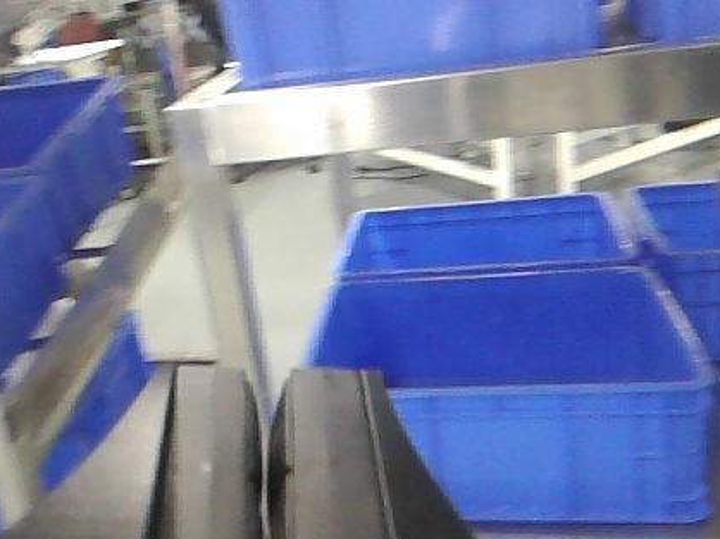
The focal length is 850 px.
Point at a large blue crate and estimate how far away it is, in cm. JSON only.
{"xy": [552, 391], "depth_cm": 86.3}
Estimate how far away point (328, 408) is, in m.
0.10
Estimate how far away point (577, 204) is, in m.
1.43
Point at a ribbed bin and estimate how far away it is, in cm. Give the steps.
Position in the image: (562, 231)
Edge pixels: (343, 245), (625, 228)
Size in the image = √((625 − 343)² + (245 − 228)²) = 283 px
True size ≈ 43.6 cm
Distance from the camera = focal length × true size / size in the image = 850 × 43.6 / 283 = 131.0 cm
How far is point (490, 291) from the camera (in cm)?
115.6
